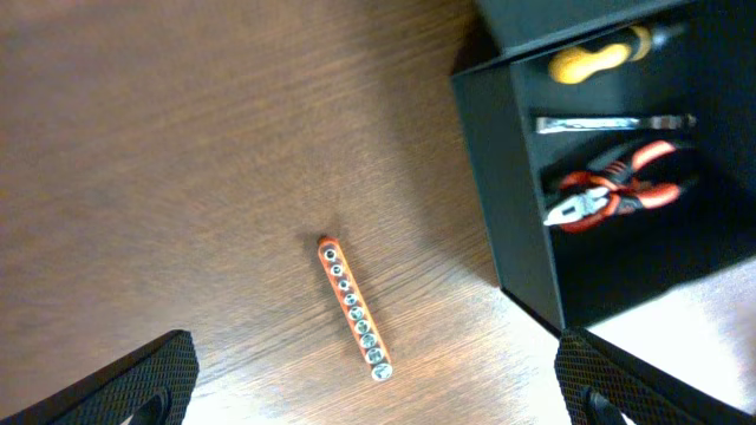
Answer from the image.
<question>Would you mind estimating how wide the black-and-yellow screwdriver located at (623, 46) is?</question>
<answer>The black-and-yellow screwdriver located at (623, 46): about 2cm.</answer>
